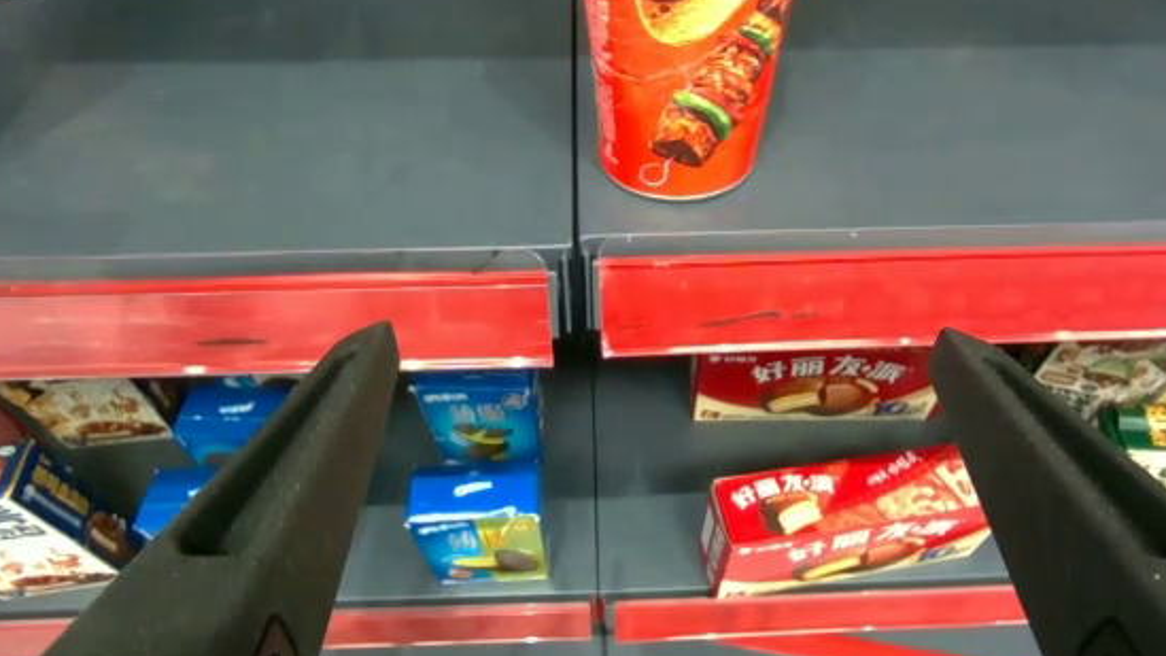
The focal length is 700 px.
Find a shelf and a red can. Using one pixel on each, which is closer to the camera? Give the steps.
Shelf: pixel (262, 136), depth ≈ 31.5 cm
Red can: pixel (676, 83), depth ≈ 25.0 cm
Depths: 25.0 < 31.5
Closer: red can
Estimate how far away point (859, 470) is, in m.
0.549
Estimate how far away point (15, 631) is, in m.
0.569
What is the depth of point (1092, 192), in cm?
29.7
